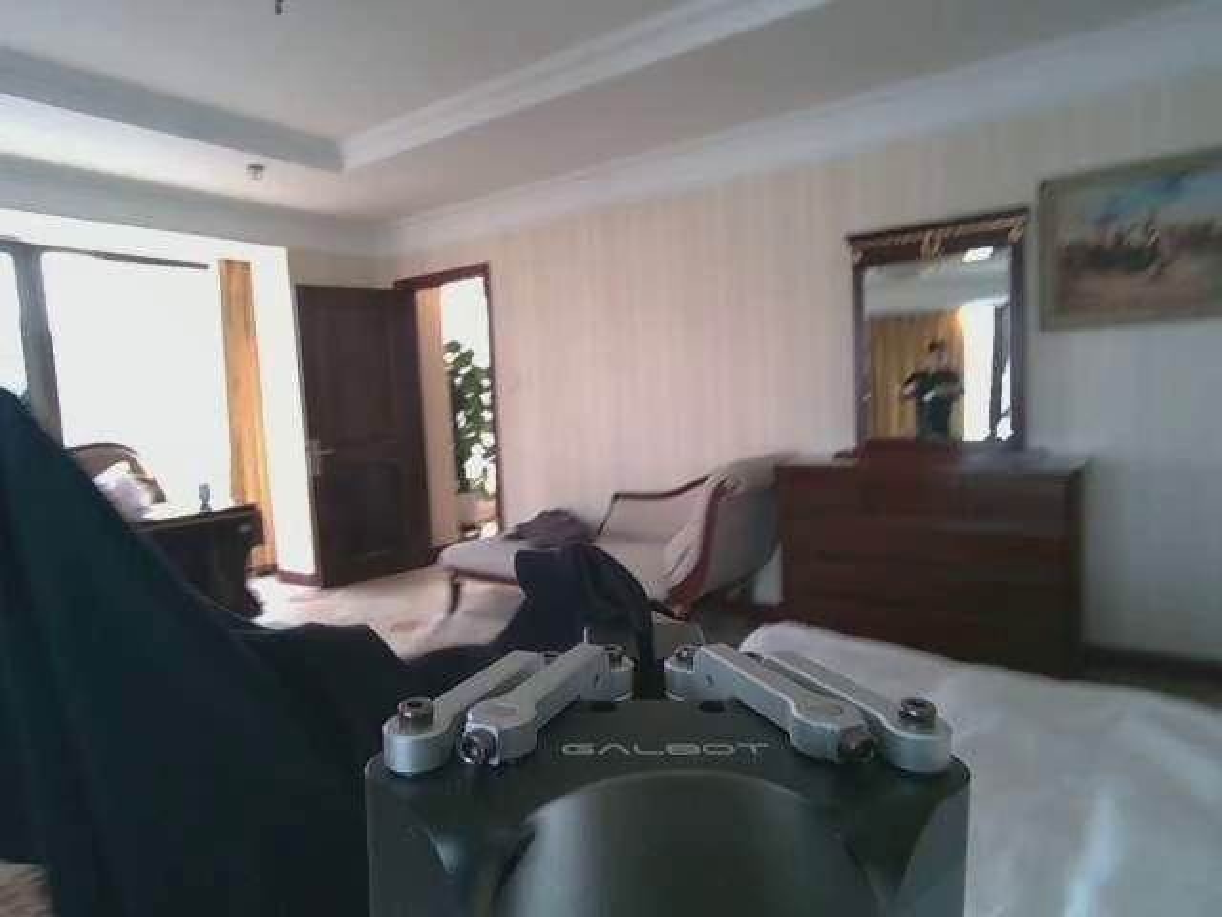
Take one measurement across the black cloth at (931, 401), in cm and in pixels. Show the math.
Real size: about 27.4 cm
Endpoints: (931, 371), (931, 436)
Size in pixels = 436 - 371 = 65 px
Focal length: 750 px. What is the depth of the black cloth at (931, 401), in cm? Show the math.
Distance = focal length * real size / size in pixels = 750 * 27.4 / 65 = 316.2 cm
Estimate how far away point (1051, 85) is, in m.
2.801
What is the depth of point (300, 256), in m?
4.670
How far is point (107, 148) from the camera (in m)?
3.336
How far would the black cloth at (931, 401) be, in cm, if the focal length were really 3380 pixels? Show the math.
Distance = focal length * real size / size in pixels = 3380 * 27.4 / 65 = 1424.8 cm
